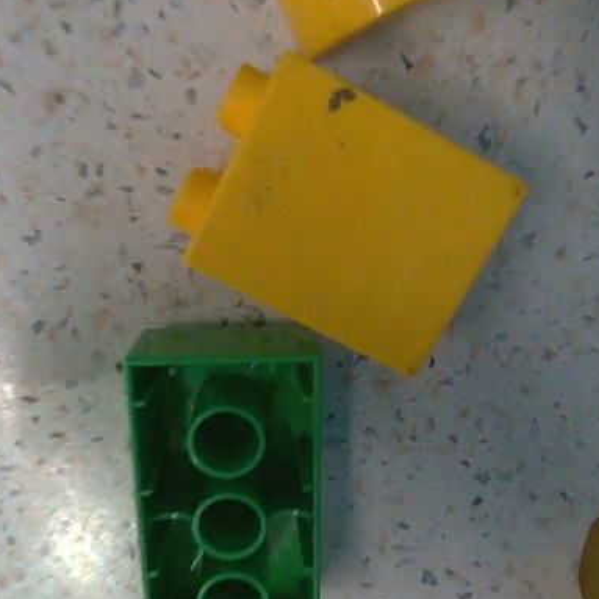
What is the remaining forward travel for the fingers to reach the yellow cube at (347, 216)?
0.5 inches.
Give me the fingertip distance to the green lego at (225, 399).
1.0 inches.
Vertical offset of the yellow cube at (347, 216) w.r.t. gripper axis, end-effector frame.
Up 1.9 inches.
